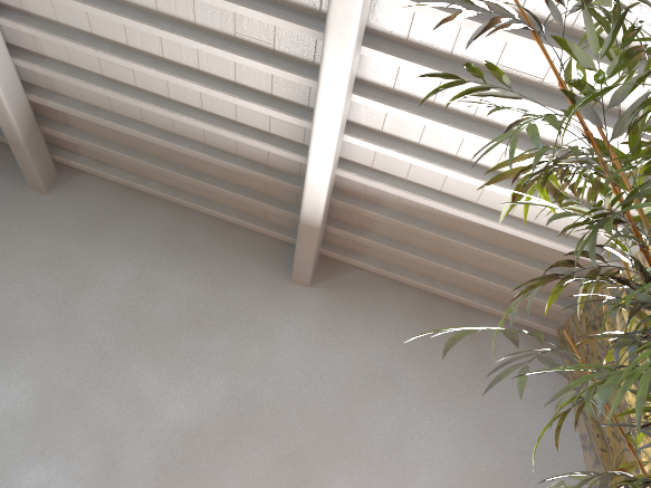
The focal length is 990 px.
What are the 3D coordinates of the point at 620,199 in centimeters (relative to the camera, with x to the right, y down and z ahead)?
(68, -10, 229)

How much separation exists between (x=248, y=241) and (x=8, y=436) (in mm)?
2062

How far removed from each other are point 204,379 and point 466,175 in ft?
8.18

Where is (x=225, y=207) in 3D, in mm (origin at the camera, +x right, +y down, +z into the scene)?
(-696, -256, 6827)

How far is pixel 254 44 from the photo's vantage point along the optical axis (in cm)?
480

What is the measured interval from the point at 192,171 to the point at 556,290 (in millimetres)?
4322

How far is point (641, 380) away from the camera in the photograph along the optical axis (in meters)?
1.81

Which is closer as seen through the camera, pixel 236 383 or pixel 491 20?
pixel 491 20

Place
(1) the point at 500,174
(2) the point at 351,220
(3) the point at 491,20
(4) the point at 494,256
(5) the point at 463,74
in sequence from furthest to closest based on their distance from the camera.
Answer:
(2) the point at 351,220
(4) the point at 494,256
(5) the point at 463,74
(1) the point at 500,174
(3) the point at 491,20

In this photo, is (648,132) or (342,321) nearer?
(648,132)

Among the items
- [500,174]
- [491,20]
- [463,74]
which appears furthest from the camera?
[463,74]

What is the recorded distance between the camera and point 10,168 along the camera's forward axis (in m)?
7.11

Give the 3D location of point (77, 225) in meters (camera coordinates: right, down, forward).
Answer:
(-1.76, -0.14, 6.99)

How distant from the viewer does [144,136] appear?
606 centimetres

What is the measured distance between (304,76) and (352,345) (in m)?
2.54

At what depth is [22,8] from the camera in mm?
5253

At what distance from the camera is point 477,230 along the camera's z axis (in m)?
5.85

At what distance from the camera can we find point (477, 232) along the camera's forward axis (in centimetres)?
588

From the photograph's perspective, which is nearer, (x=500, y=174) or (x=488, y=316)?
(x=500, y=174)

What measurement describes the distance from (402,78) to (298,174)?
1.48 meters

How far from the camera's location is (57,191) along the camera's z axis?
23.2 feet

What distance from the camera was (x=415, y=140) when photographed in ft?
16.8

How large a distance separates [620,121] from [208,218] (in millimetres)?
5044
